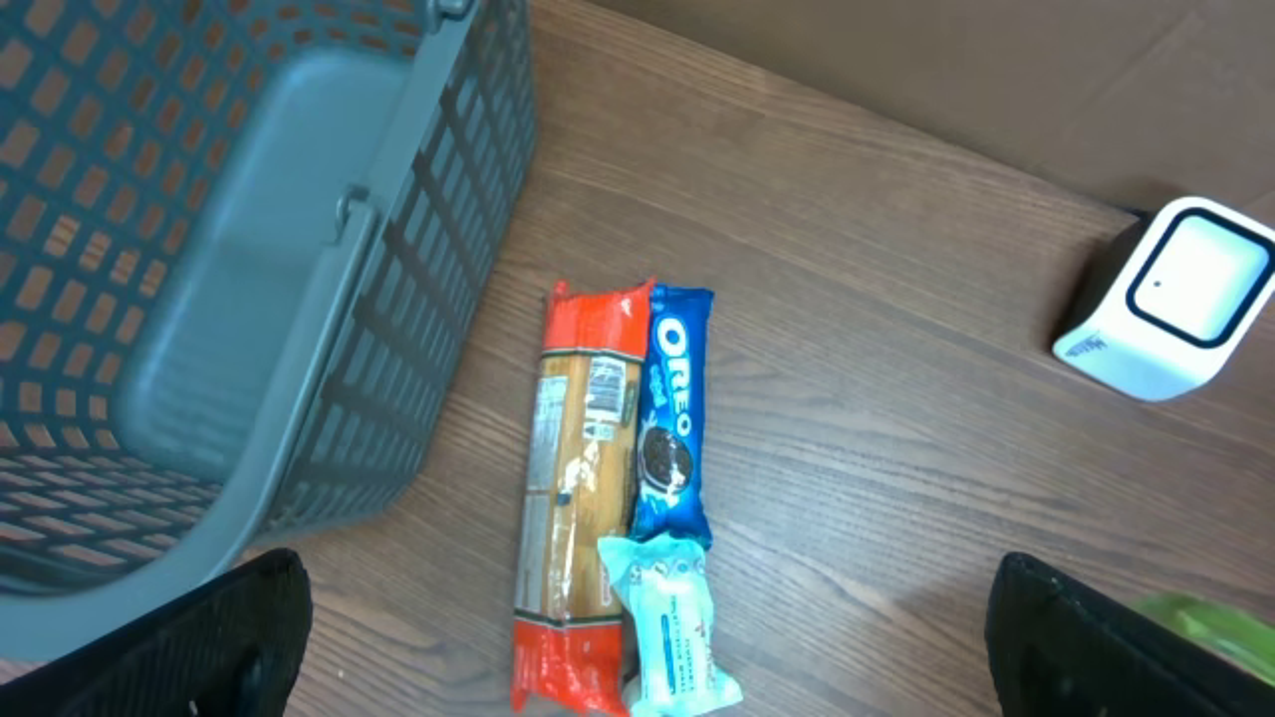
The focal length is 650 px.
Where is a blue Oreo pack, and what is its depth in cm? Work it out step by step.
Pixel: (670, 405)
Opposite edges: (670, 532), (687, 290)
Size in the image = √((687 - 670)² + (532 - 290)²) = 243 px
Real size ≈ 17.8 cm
Distance from the camera = focal length × real size / size in the image = 650 × 17.8 / 243 = 47.6 cm
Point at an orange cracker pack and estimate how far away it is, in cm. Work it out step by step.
Pixel: (578, 504)
Opposite edges: (527, 492), (632, 498)
Size in the image = √((632 - 527)² + (498 - 492)²) = 105 px
Real size ≈ 7.3 cm
Distance from the camera = focal length × real size / size in the image = 650 × 7.3 / 105 = 45.2 cm
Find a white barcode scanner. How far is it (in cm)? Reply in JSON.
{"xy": [1176, 291], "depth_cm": 44.8}
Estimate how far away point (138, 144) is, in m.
0.437
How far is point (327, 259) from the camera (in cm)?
23.4
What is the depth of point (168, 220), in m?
0.477
